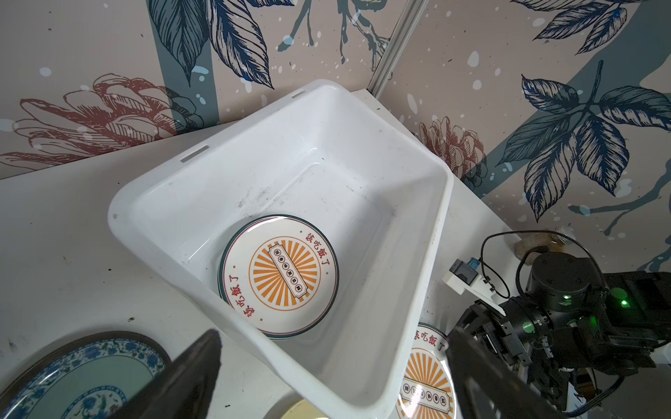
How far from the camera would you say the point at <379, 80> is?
83.3 centimeters, roughly.

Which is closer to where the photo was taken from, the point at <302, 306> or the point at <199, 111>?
The point at <302, 306>, it seems.

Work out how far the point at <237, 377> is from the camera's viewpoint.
Somewhere near 29.6 centimeters.

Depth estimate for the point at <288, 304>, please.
Around 34.3 centimeters.

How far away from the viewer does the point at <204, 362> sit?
Around 8.2 centimeters.

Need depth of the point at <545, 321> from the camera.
About 34.5 centimeters from the camera.

